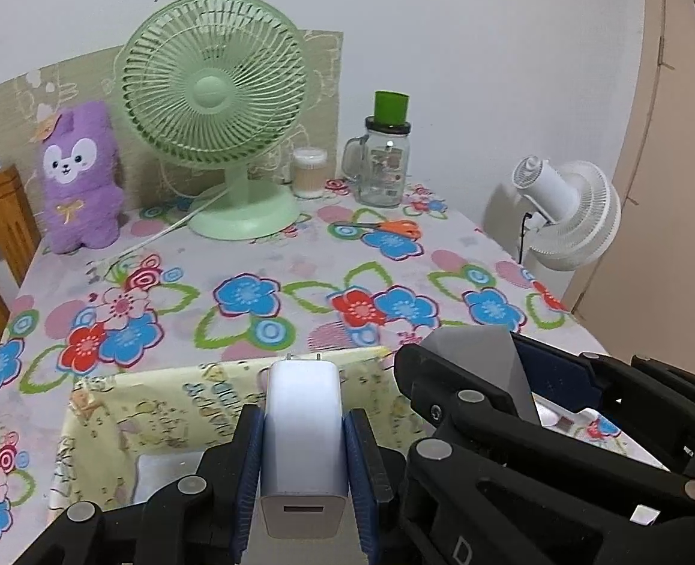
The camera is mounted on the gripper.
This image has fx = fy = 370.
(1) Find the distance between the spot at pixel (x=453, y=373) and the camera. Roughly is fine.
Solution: 10 centimeters
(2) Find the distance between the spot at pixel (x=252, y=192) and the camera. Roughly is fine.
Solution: 56 centimeters
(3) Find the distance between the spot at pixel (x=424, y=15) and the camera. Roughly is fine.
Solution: 55 centimeters
